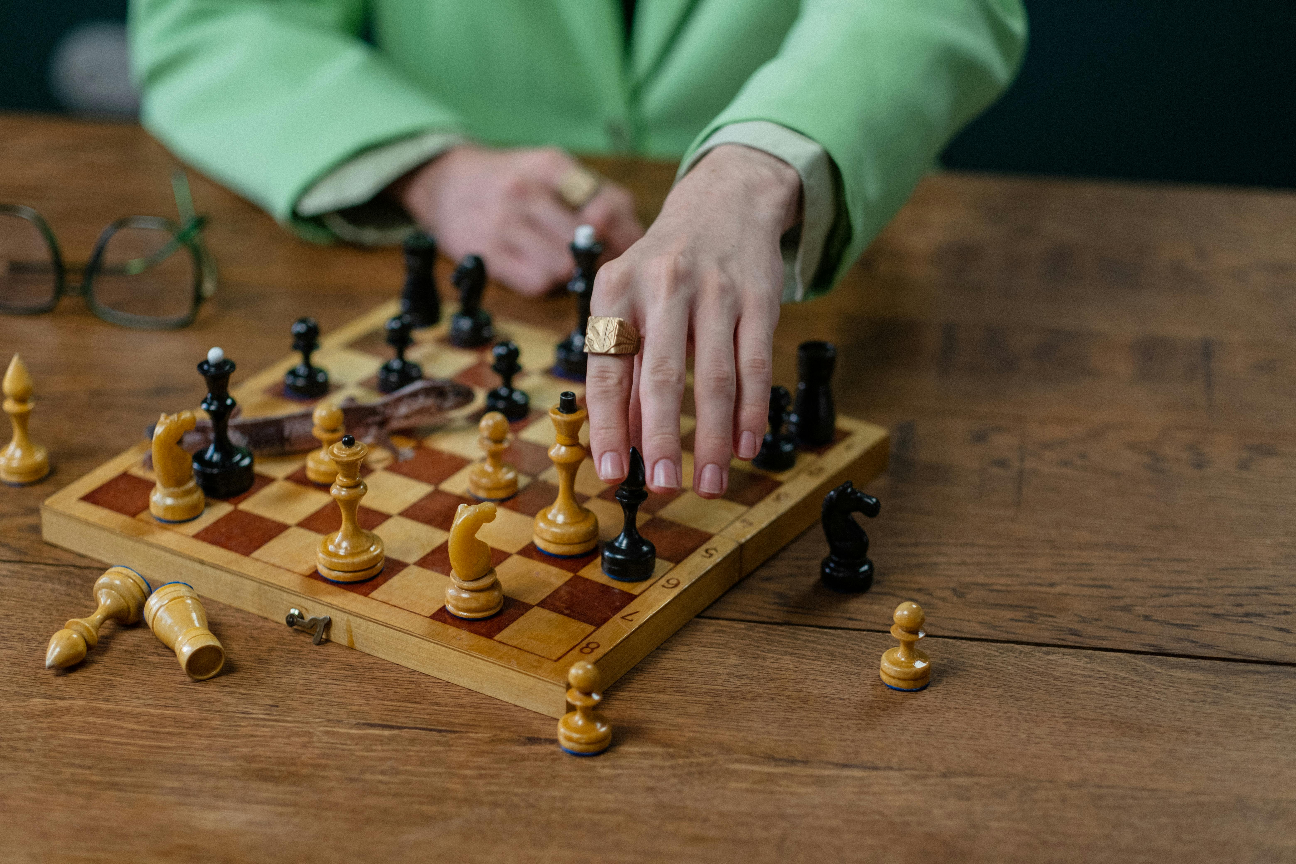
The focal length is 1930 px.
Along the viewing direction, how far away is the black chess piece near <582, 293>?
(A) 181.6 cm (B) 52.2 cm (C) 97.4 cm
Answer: (C) 97.4 cm
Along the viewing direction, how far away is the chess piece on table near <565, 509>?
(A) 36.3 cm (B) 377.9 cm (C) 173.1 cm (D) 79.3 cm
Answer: (D) 79.3 cm
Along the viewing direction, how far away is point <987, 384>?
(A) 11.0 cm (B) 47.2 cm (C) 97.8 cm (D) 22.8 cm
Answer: (C) 97.8 cm
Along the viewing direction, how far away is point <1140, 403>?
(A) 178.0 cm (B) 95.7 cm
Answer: (B) 95.7 cm
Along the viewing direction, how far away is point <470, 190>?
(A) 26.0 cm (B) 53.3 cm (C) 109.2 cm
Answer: (C) 109.2 cm
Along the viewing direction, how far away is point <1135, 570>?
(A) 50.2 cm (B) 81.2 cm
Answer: (B) 81.2 cm
